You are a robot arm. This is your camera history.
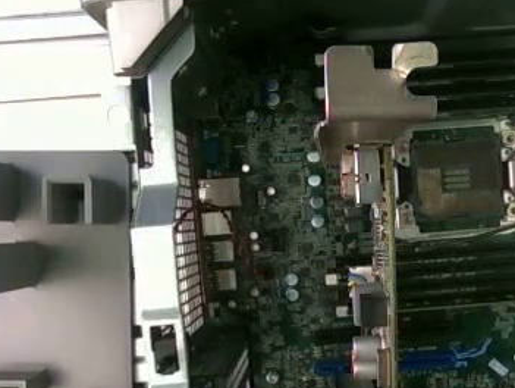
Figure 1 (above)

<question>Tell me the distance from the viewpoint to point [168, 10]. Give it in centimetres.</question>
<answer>23.8 centimetres.</answer>
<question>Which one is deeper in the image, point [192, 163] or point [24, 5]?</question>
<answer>Point [24, 5].</answer>
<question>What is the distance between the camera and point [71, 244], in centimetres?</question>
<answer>40.5 centimetres.</answer>
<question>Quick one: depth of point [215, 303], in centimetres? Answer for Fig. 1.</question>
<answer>35.4 centimetres.</answer>
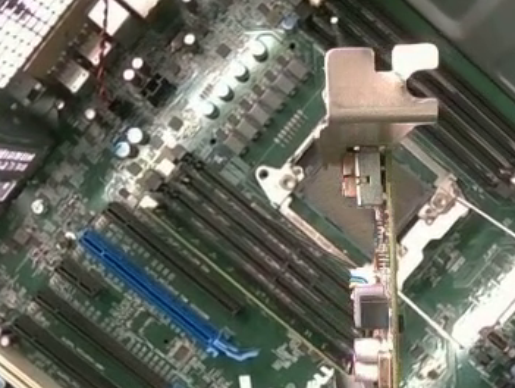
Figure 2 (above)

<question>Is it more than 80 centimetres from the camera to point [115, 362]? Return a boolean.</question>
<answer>False</answer>
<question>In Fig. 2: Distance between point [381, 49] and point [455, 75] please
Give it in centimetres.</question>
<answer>4.3 centimetres.</answer>
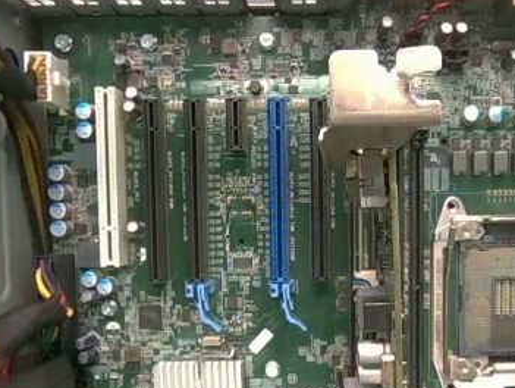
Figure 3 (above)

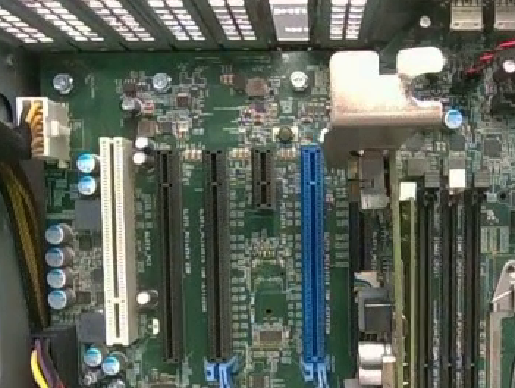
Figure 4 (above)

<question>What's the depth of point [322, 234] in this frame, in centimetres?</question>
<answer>24.5 centimetres.</answer>
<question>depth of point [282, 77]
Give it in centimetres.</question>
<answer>25.3 centimetres.</answer>
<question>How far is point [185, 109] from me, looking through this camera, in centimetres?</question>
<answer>25.7 centimetres.</answer>
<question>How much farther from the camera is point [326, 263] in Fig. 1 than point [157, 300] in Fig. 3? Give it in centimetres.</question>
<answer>7.3 centimetres.</answer>
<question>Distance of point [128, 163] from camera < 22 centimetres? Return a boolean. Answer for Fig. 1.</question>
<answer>False</answer>
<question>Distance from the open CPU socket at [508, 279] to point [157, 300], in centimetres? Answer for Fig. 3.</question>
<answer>17.8 centimetres.</answer>
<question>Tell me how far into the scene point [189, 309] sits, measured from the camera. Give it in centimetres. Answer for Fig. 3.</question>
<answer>29.5 centimetres.</answer>
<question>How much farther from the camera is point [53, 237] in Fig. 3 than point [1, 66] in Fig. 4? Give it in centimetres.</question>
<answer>5.3 centimetres.</answer>
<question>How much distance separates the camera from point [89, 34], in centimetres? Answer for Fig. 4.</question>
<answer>23.8 centimetres.</answer>
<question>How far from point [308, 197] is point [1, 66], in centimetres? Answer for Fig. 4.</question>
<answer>13.2 centimetres.</answer>
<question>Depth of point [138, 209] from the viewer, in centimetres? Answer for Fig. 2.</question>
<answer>32.6 centimetres.</answer>
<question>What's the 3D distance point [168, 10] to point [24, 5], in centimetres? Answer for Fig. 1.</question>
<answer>22.6 centimetres.</answer>
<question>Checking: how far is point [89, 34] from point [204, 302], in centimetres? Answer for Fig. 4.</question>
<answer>11.6 centimetres.</answer>
